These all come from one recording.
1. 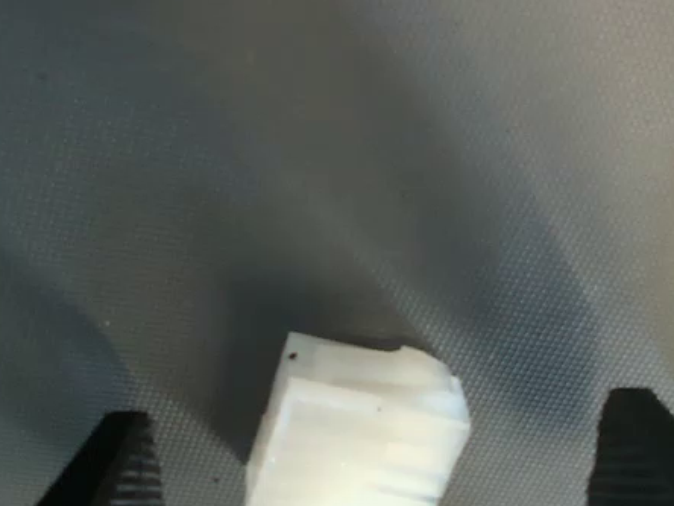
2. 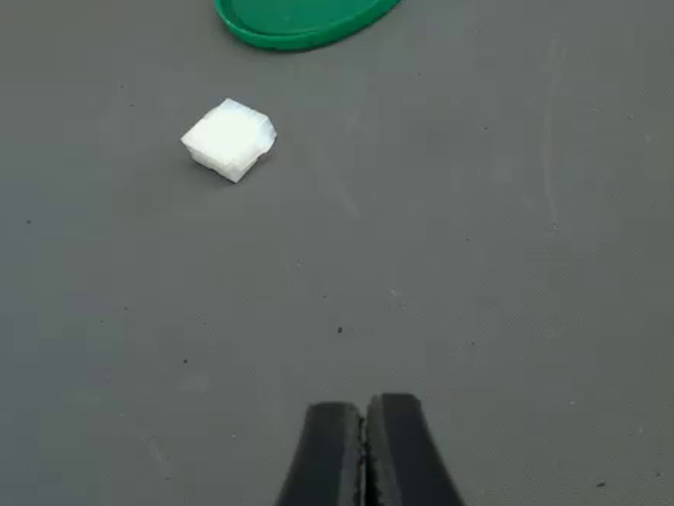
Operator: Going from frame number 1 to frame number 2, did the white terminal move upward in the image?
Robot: yes
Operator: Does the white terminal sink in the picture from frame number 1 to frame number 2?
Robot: no
